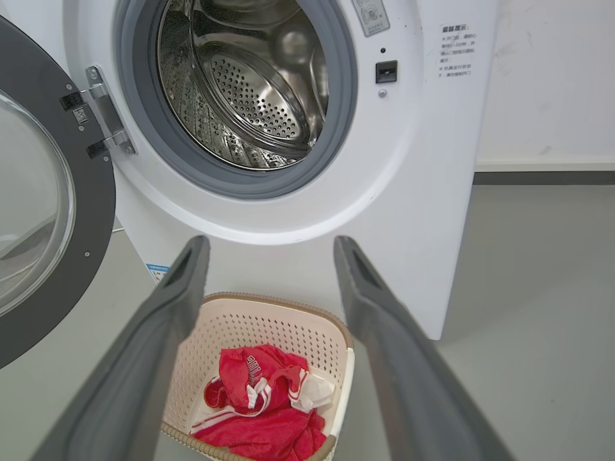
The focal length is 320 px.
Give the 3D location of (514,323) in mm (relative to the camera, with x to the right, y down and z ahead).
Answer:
(387, 176, 641)

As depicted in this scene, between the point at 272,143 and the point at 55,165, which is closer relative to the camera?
the point at 55,165

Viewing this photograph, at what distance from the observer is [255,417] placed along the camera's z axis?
1.515 ft

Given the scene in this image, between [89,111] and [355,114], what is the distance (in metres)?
0.386

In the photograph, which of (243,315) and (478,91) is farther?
(243,315)

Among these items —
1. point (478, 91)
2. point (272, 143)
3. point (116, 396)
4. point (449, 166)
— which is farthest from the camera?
point (272, 143)

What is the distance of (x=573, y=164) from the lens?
917 mm

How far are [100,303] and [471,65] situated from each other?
0.945 meters

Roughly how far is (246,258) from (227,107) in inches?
16.65

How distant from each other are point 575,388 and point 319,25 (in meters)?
0.655

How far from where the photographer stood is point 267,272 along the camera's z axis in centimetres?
58.4

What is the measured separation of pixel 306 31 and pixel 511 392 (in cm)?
78.5

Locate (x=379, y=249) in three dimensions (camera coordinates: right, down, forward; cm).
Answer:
(10.5, 2.8, 49.0)

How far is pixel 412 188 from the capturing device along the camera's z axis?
1.363 ft

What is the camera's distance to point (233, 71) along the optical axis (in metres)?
0.738

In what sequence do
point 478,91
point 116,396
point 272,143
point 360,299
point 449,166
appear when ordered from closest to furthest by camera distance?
point 116,396 < point 360,299 < point 478,91 < point 449,166 < point 272,143

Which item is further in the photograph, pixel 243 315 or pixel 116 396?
pixel 243 315

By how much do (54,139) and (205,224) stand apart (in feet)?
0.860

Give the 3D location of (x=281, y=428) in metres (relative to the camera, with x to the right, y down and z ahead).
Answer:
(-0.038, 0.289, 0.457)

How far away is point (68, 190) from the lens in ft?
1.405

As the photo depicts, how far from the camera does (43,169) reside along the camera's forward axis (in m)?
0.397

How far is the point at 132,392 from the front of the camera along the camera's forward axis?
2.26 inches

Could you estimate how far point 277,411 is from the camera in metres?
0.469
